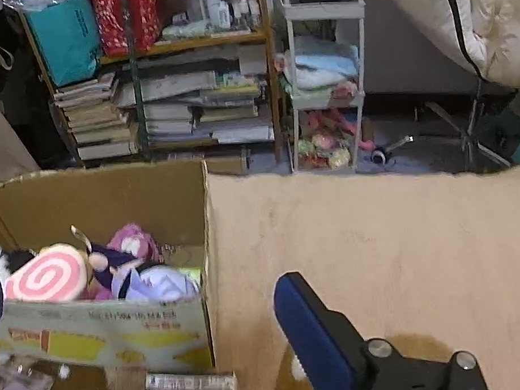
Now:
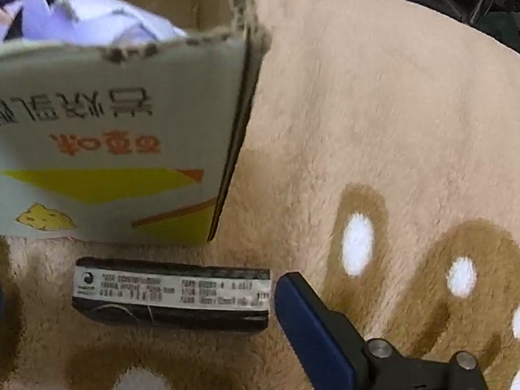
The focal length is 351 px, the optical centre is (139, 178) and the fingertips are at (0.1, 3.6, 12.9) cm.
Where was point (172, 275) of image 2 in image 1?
[189, 375]
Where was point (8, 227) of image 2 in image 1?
[108, 360]
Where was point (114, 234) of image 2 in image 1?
[164, 363]
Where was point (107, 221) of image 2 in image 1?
[161, 356]
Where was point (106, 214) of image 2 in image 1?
[160, 353]
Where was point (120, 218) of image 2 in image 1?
[167, 354]
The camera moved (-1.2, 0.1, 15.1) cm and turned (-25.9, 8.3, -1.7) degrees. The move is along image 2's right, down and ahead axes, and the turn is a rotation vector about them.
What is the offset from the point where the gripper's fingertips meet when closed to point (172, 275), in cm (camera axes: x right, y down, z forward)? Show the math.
In image 1: (189, 375)
Lens distortion: too large to triangulate
Depth by eye ~ 10.6 cm
Right of the camera = (x - centre x) * depth / focal length = (172 - 139) * 10.6 / 351 = 1.0 cm
Down from the camera = (y - centre y) * depth / focal length = (275 - 178) * 10.6 / 351 = 2.9 cm
Offset = (right, down, depth) - fingertips = (1.0, 2.9, 10.6) - (0.1, 3.6, 12.9) = (0.9, -0.7, -2.3) cm
Between the fingers? maybe
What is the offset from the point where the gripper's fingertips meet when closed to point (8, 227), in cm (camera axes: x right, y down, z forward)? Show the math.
In image 1: (108, 360)
Lens distortion: too large to triangulate
Depth by eye ~ 14.1 cm
Right of the camera ~ -5.6 cm
Down from the camera ~ 2.1 cm
Offset = (right, down, depth) - fingertips = (-5.6, 2.1, 14.1) - (0.1, 3.6, 12.9) = (-5.7, -1.5, 1.2) cm
Between the fingers? no
